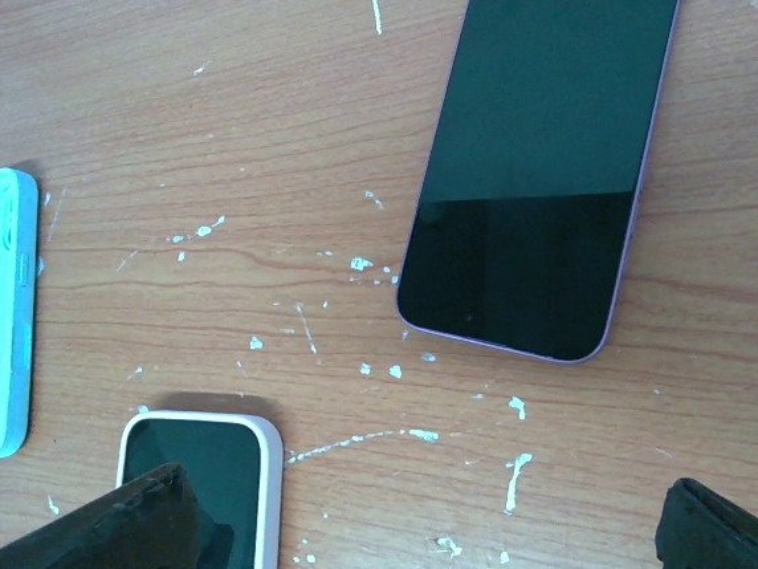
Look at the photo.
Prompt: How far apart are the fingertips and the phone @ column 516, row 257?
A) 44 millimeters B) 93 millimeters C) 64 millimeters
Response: B

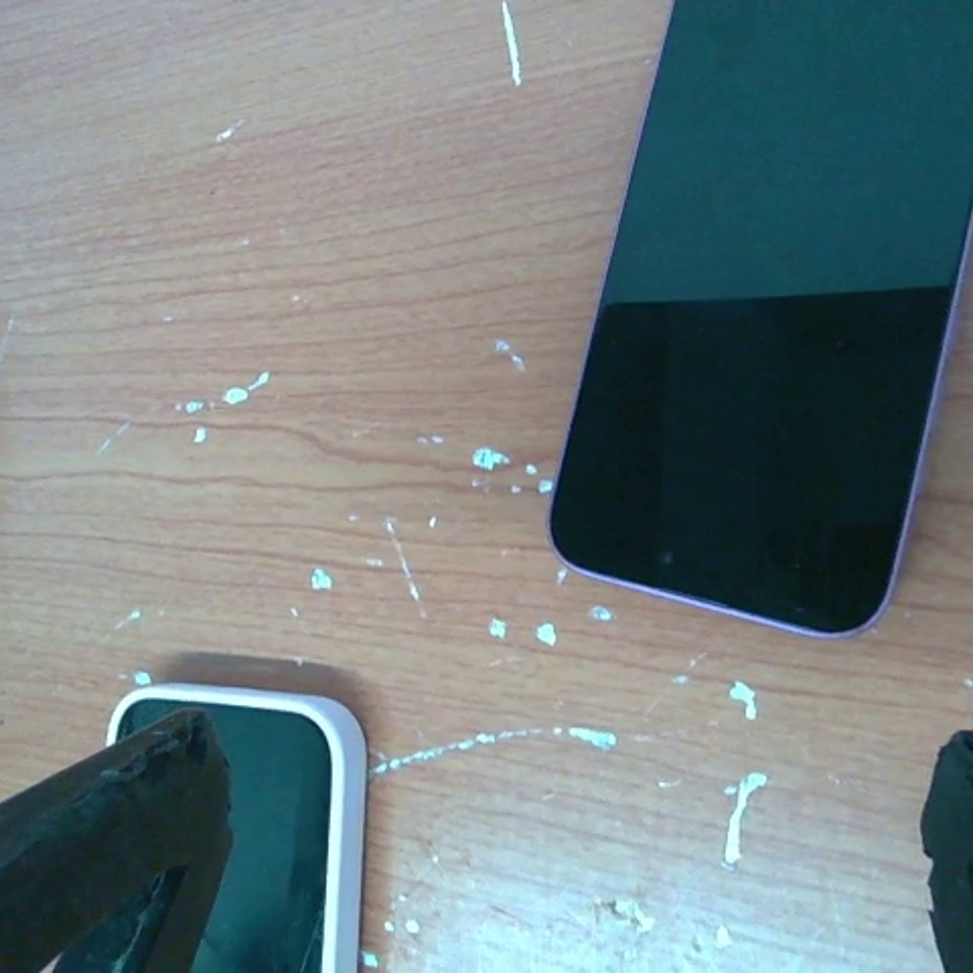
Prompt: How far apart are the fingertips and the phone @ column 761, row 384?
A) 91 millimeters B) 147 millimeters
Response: A

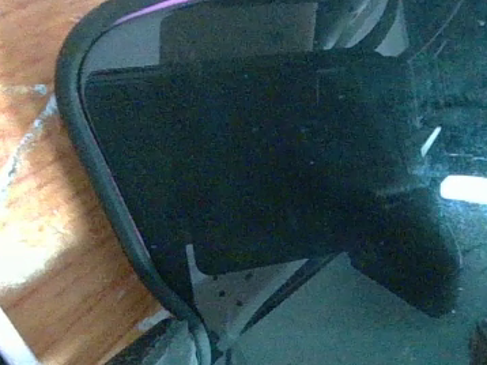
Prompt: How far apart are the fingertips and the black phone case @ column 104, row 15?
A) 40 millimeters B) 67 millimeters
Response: B

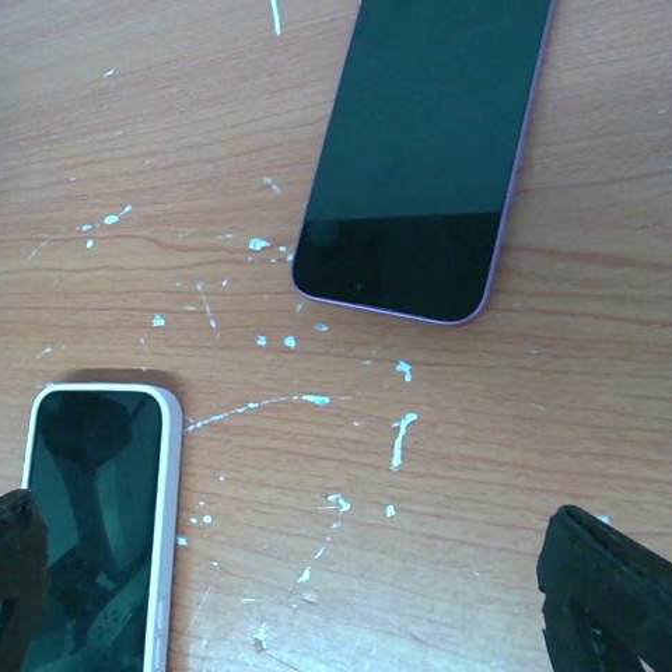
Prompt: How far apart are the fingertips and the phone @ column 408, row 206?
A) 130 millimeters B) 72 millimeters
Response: A

